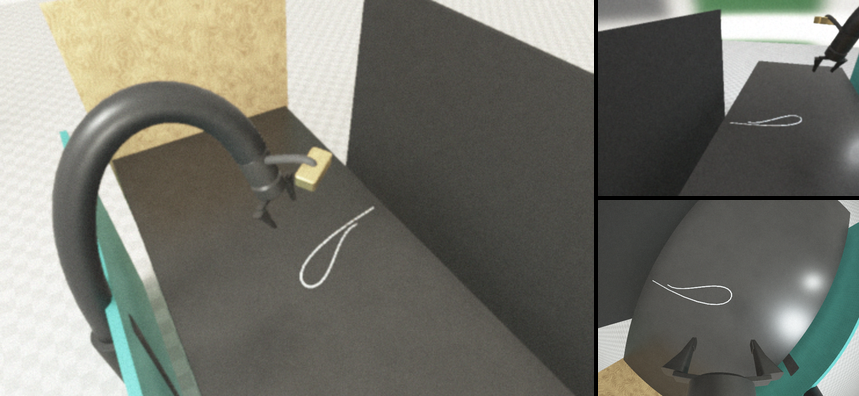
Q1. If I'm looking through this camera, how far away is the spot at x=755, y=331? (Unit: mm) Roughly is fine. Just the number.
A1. 380

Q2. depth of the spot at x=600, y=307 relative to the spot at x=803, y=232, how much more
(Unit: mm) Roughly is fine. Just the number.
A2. 110

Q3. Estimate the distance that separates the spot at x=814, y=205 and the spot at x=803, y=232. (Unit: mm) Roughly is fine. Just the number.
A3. 190

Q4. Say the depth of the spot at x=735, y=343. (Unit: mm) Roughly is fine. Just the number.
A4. 389

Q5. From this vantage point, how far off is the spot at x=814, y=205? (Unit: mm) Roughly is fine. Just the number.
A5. 317

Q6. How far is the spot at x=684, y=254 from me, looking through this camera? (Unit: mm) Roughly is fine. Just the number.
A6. 384

